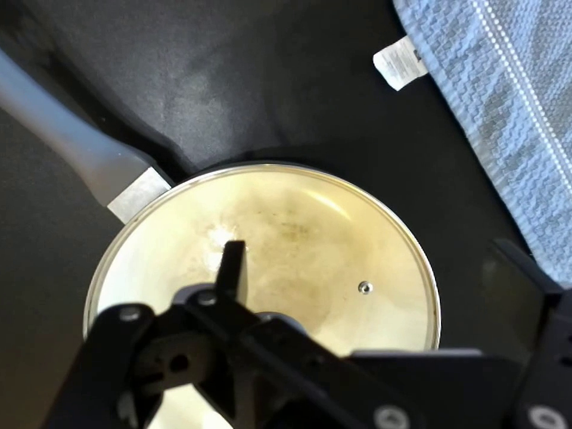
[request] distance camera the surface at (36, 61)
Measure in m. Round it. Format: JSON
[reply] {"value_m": 0.35}
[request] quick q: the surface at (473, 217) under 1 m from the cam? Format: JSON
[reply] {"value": true}
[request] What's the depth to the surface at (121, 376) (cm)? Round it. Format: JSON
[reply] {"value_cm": 9}
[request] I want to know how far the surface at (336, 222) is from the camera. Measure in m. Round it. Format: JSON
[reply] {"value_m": 0.38}
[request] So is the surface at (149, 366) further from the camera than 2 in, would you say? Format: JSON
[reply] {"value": true}
